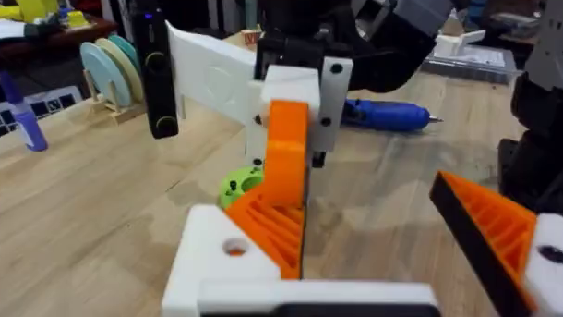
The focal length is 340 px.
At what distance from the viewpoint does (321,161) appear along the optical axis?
10.68 inches

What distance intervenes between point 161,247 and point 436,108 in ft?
1.790

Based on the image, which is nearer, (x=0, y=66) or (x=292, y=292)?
(x=292, y=292)

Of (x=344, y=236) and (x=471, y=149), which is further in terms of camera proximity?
(x=471, y=149)

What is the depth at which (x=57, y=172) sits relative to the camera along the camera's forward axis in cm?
46.1

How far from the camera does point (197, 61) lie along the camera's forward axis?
0.274 meters

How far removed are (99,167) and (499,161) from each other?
1.896 ft

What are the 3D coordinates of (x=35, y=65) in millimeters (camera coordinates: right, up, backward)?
(-1072, 406, -1462)

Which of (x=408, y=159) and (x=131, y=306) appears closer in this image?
(x=131, y=306)

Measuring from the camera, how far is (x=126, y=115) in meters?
0.575

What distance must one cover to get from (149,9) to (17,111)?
0.330m

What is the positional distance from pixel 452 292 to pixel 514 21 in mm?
1292

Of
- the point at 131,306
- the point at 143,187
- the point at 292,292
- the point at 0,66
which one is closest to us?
the point at 292,292

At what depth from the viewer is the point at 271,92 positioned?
0.184 meters

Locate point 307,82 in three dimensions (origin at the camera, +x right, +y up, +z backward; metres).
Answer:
(0.015, 0.044, -0.195)

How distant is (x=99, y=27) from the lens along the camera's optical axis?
1.405 metres

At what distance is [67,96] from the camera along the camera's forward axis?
1427 mm

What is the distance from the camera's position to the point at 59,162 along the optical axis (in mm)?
479

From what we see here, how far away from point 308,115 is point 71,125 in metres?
0.534

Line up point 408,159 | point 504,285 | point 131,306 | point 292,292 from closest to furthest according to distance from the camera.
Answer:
point 292,292 → point 504,285 → point 131,306 → point 408,159

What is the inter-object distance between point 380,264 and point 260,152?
18.9 cm

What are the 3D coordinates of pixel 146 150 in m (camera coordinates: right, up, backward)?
(-0.205, 0.012, -0.508)

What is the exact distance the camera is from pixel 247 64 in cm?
24.7
